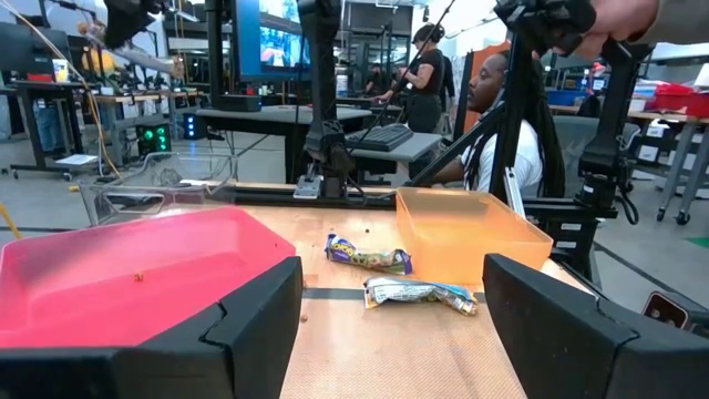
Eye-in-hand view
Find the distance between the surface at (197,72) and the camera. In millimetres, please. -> Approximately 5072 mm.
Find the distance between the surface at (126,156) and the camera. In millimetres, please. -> Approximately 4629 mm.
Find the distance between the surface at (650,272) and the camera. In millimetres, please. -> Approximately 2581 mm.
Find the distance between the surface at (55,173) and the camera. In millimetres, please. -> Approximately 3997 mm.
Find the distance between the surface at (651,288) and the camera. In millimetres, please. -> Approximately 2350 mm.
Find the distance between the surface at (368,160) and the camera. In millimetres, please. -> Approximately 1079 mm.
